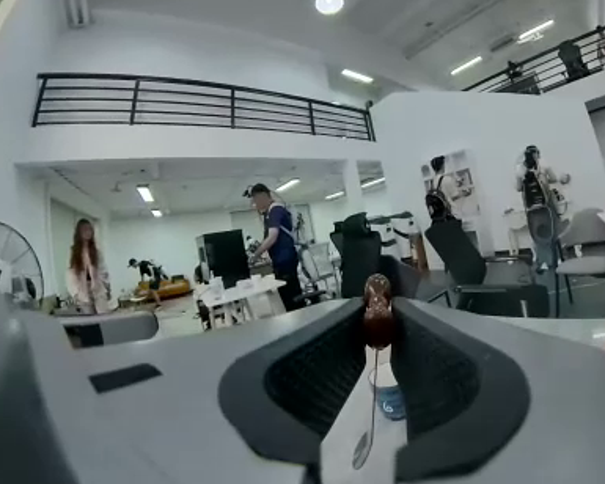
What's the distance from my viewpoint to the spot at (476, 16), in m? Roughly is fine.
about 3.01 m
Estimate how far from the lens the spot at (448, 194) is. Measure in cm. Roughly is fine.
about 246 cm
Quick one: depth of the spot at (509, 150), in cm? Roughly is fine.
about 216 cm
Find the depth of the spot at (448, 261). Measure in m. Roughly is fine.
about 1.07 m
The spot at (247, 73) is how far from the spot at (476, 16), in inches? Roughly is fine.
about 223 in
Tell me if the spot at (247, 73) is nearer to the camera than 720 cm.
yes
